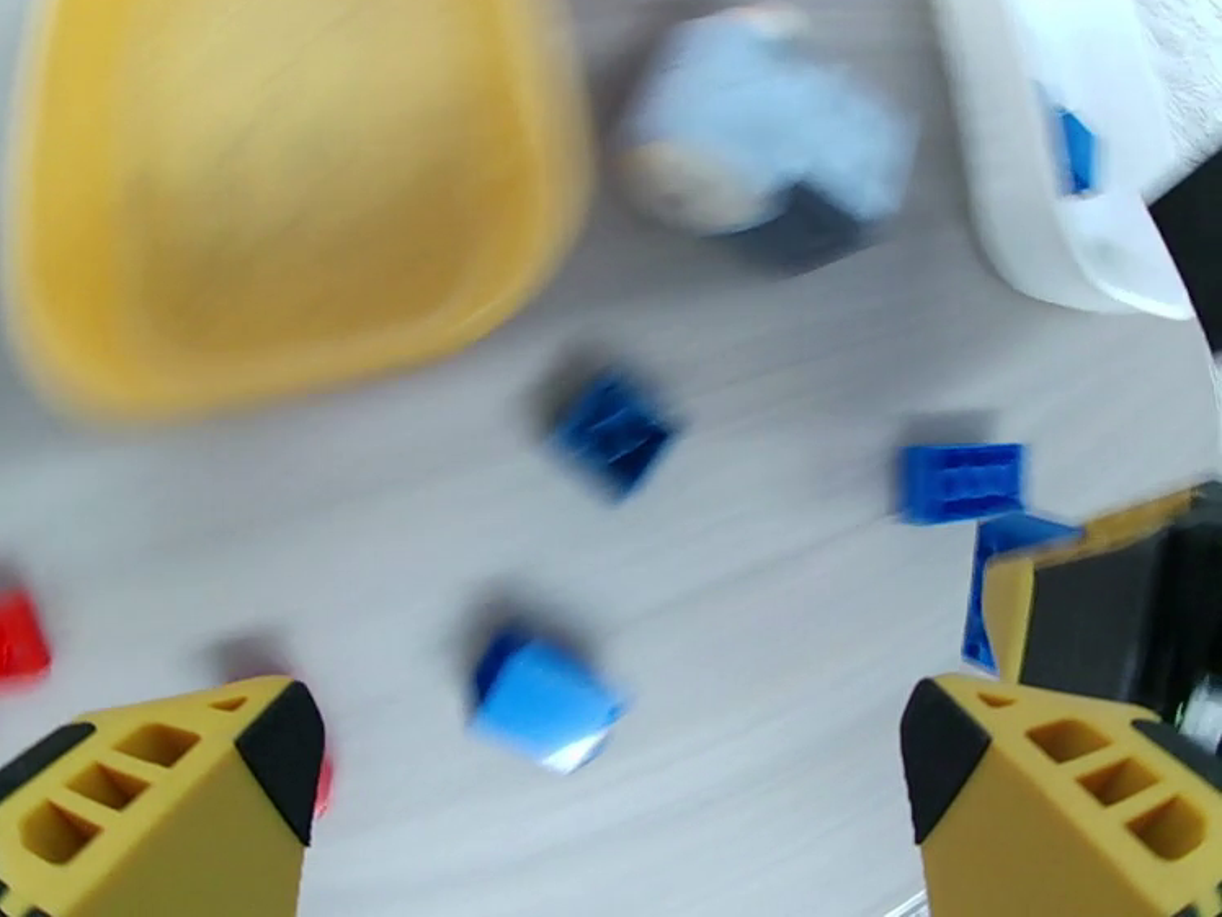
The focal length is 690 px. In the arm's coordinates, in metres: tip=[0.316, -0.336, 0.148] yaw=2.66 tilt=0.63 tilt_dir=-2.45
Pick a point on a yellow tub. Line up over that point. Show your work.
Yellow tub: at (275, 169)
Where the gripper would land: (480, 589)
Gap right in the image: about -0.077 m
Gap up in the image: about 0.140 m
Image right, in the arm's axes = (cos(yaw), sin(yaw)) = (cos(2.66), sin(2.66)) = (-0.886, 0.463)
Image up, in the arm's axes = (-sin(yaw), cos(yaw)) = (-0.463, -0.886)
Move = gap right * image right + gap up * image up = -0.077 * (-0.886, 0.463) + 0.140 * (-0.463, -0.886) = (0.003, -0.160) m
New position = tip + move = (0.316, -0.336) + (0.003, -0.160) = (0.319, -0.496) m
Distance to move = sqrt(0.003^2 + (-0.160)^2) = 0.160 m
Already lined up (within 0.02 m)? 0.160 >= 0.02, so no
